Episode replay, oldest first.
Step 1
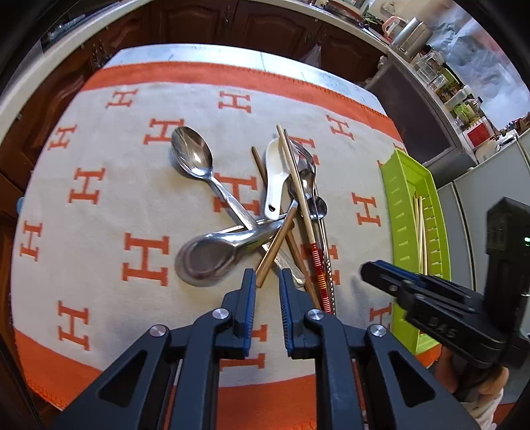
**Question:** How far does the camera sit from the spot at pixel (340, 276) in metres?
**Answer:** 0.209

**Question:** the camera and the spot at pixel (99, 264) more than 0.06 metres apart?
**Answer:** yes

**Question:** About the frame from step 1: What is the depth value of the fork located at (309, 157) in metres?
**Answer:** 0.240

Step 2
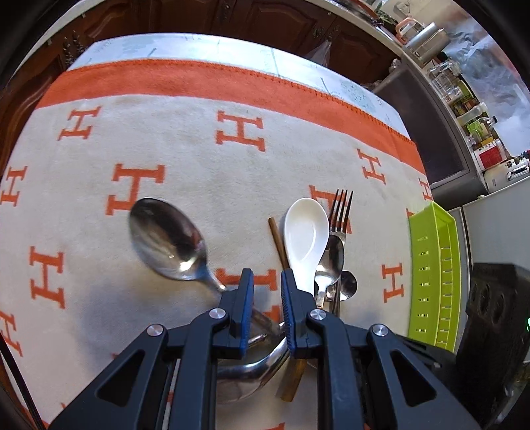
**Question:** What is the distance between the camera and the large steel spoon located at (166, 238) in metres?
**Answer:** 0.124

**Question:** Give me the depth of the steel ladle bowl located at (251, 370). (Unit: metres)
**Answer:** 0.109

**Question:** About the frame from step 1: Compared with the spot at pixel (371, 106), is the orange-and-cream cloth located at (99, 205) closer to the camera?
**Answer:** yes

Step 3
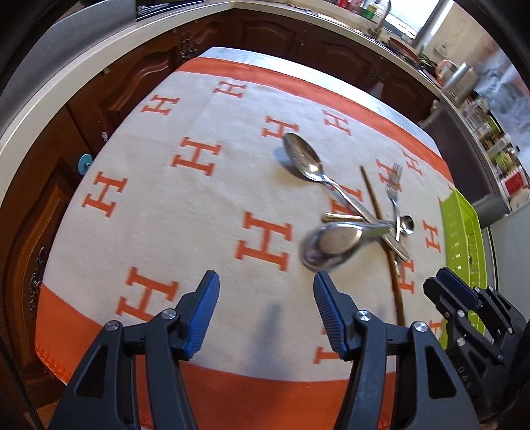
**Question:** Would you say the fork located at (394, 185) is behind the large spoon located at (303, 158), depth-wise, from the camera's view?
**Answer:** yes

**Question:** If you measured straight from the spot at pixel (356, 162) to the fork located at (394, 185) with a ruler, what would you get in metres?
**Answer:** 0.072

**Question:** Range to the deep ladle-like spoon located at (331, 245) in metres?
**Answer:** 0.171

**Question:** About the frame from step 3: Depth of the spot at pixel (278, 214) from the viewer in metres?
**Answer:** 0.192

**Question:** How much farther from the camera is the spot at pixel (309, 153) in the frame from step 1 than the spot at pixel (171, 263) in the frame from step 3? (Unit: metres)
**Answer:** 0.092

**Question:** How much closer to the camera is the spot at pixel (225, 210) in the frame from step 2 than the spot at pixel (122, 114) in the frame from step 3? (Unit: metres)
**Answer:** 0.137

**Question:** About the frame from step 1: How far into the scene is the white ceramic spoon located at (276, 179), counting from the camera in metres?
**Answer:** 0.208

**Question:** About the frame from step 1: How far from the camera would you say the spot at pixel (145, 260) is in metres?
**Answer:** 0.159

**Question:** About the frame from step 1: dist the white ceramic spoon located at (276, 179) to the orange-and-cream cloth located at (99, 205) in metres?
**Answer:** 0.190

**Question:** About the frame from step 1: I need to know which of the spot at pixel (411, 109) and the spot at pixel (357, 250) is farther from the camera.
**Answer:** spot at pixel (411, 109)

